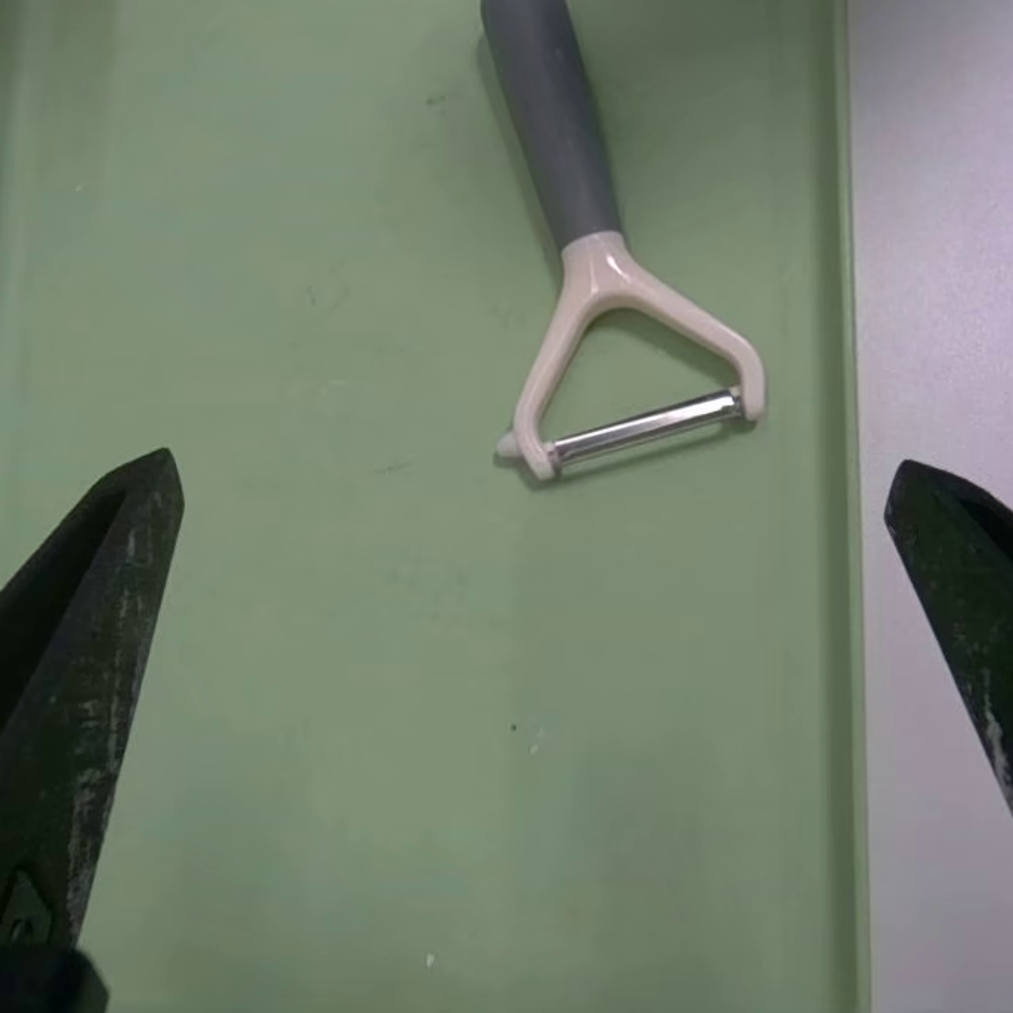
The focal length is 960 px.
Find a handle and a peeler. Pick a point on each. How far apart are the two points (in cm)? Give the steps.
Handle: pixel (537, 71), depth: about 25.3 cm
Peeler: pixel (610, 283), depth: about 24.9 cm
Difference in the image plane: about 6.0 cm
Depth difference = 25.3 - 24.9 = 0.4 cm
Total distance = sqrt(difference in the image plane^2 + depth difference^2) = sqrt(6.0^2 + 0.4^2) = 6.0 cm
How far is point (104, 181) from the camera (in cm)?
30.7
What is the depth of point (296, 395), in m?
0.28
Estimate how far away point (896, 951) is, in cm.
22.7
